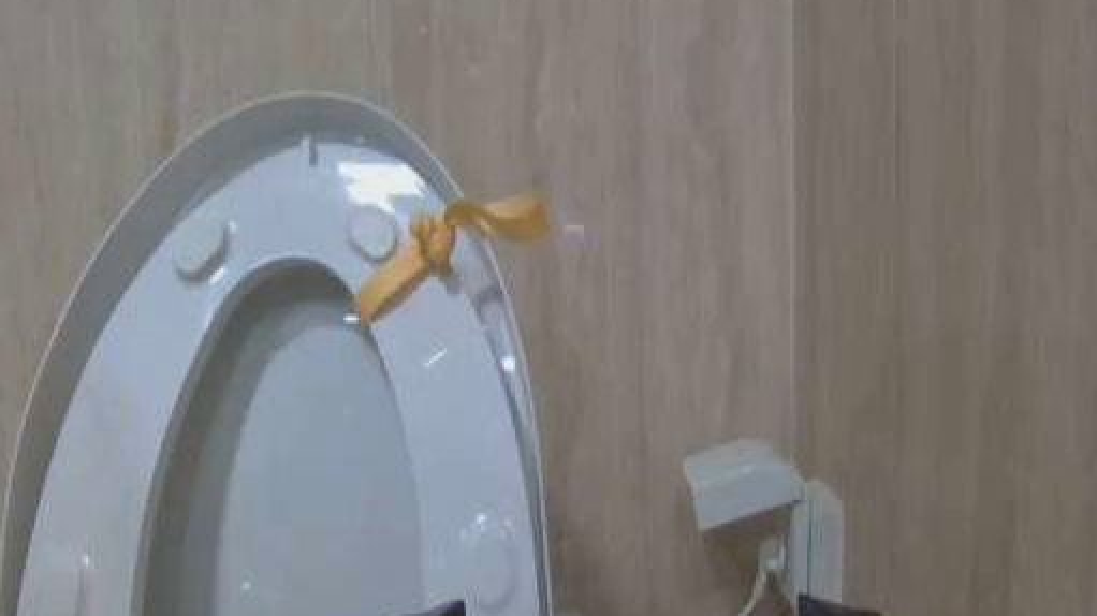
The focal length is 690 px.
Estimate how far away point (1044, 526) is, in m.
0.385
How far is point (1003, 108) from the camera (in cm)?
41.3
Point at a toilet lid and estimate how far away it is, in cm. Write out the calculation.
Position in the image: (254, 477)
Endpoints: (7, 503), (542, 503)
Span in pixels = 542 - 7 = 535 px
Actual span ~ 39.1 cm
Depth = focal length * actual span / span in pixels = 690 * 39.1 / 535 = 50.4 cm
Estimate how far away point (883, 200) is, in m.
0.575
